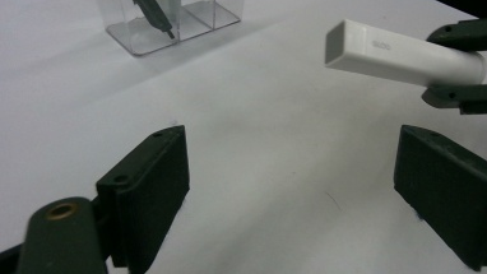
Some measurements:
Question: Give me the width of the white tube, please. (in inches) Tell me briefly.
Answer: Best guess: 0.9 inches.

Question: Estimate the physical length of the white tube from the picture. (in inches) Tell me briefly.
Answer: I make the white tube about 3.6 inches.

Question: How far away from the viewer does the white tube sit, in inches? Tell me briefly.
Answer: The depth is 5.5 inches.

